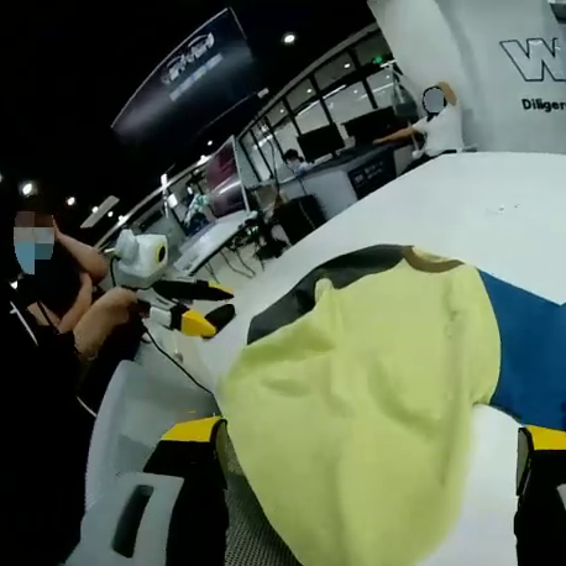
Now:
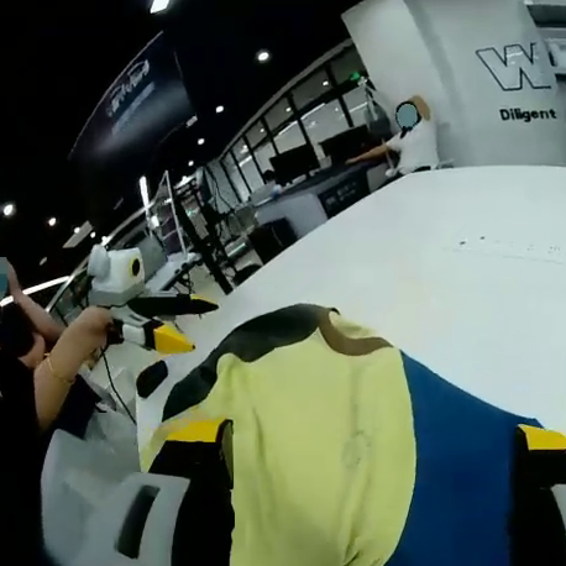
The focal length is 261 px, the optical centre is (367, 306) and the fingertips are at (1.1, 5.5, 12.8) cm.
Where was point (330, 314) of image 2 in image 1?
[413, 249]
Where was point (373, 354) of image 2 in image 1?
[453, 270]
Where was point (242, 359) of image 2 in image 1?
[334, 285]
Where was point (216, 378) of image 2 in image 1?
[315, 299]
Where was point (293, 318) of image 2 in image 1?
[376, 254]
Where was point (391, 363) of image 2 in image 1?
[469, 275]
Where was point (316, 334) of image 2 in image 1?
[403, 263]
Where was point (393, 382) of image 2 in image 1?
[472, 285]
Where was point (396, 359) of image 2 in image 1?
[473, 271]
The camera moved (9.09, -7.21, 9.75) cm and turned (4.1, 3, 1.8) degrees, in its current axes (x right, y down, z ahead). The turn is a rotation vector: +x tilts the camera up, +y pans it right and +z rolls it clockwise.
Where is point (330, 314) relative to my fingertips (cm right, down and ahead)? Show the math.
In image 1: (413, 249)
Lens distortion: small
Without the rotation = (413, 249) rotated by (-4.1, -3, -1.8) degrees = (397, 267)
Disparity in x = 397 − 330 = 67 px
Pixels from centre = 397 − 367 = 30 px
Depth = (focal length × move right − pixels from centre × move ahead) ÷ disparity = (261 × 9.09 − 30 × 9.75) ÷ 67 = (2372.49 − 292.5) ÷ 67 = 2079.99 ÷ 67 = 31.0 cm
Right of the camera = (x − centre x) × depth ÷ focal length = (330 − 367) × 31.0 ÷ 261 = -4.4 cm
Down from the camera = (y − centre y) × depth ÷ focal length = (314 − 306) × 31.0 ÷ 261 = 1.0 cm
Offset = (right, down, depth) − fingertips = (-4.4, 1.0, 31.0) − (1.1, 5.5, 12.8) = (-5.5, -4.5, 18.2) cm
Would the fingertips close on that exact spot? no
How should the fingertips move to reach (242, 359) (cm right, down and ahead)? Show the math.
In image 1: (334, 285)
Lens distortion: too large to triangulate
Depth ≈ 31.6 cm
Right of the camera ≈ -16.6 cm
Down from the camera ≈ 7.0 cm
Offset = (right, down, depth) − fingertips = (-16.6, 7.0, 31.6) − (1.1, 5.5, 12.8) = (-17.7, 1.5, 18.8) cm
Would the fingertips close on that exact spot? no
